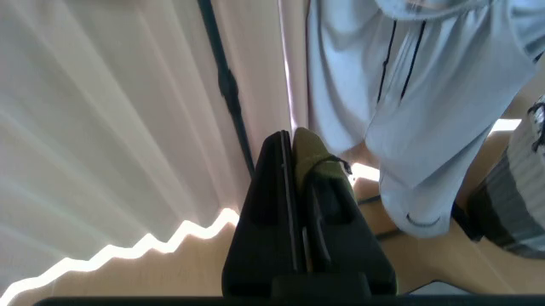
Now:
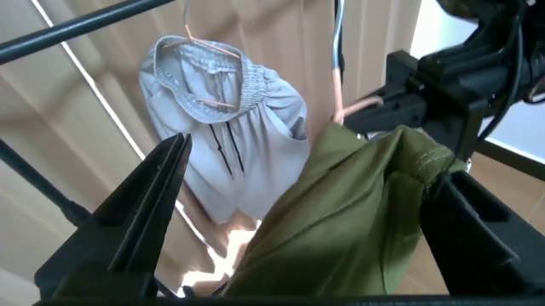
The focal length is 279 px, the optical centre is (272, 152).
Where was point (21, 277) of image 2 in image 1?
[151, 136]
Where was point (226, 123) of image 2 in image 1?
[422, 26]
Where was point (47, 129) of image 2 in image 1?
out of view
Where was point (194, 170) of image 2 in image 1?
[326, 89]
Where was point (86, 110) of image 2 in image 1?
out of view
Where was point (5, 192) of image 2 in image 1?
[167, 43]
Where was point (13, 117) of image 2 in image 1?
out of view
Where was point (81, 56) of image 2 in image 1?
out of view
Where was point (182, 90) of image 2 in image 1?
out of view
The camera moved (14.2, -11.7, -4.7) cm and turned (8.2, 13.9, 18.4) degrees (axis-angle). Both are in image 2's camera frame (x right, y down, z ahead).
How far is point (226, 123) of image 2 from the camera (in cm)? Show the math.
Match in image 1: (422, 26)
Lens distortion: small
Without the rotation = (422, 26) rotated by (-8.2, -13.9, -18.4) degrees = (305, 53)
Parallax in x = 305 - 226 = 79 px
Pixels from centre = 305 - 272 = 33 px
Depth = (focal length * move right - pixels from centre * move ahead) / parallax = (279 * 14.2 - 33 * (-4.7)) / 79 = (3961.8 - (-155.1)) / 79 = 4116.9 / 79 = 52.1 cm
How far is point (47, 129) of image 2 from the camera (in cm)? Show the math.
Match in image 1: out of view, so can't triangulate
Depth by eye ≈ 50.1 cm
